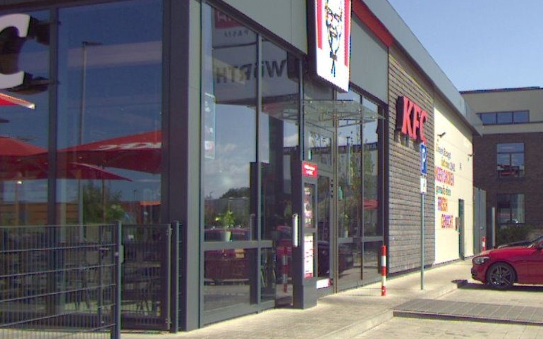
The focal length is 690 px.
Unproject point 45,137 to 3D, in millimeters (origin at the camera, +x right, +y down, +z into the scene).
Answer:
(-2895, -391, 9584)

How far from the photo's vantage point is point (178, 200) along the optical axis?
343 inches

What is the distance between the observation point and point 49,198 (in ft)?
30.9

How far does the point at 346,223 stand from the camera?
38.1 m

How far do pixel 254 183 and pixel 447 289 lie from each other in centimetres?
590

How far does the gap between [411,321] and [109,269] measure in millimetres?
4314

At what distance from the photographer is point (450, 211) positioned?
25213 millimetres

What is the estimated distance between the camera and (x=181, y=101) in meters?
8.77

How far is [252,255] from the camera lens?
1029 cm

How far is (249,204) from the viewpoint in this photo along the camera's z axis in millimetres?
11005

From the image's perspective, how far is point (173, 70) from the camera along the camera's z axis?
8.84m

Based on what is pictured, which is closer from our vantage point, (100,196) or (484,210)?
(484,210)

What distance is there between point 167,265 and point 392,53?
10.8 m

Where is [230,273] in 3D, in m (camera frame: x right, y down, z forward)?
(-1.03, 2.62, 18.28)

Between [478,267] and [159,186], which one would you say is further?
[478,267]

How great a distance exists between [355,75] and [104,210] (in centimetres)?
3499

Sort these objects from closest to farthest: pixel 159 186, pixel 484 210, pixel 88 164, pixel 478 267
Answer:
pixel 159 186 < pixel 478 267 < pixel 88 164 < pixel 484 210

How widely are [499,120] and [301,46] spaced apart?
30478mm

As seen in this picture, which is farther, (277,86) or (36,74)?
(277,86)

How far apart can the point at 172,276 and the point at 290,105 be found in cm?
519

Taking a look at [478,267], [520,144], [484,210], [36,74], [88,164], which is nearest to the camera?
[36,74]

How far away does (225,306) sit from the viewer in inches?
374

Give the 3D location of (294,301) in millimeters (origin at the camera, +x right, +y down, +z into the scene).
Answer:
(369, 1993, 10806)
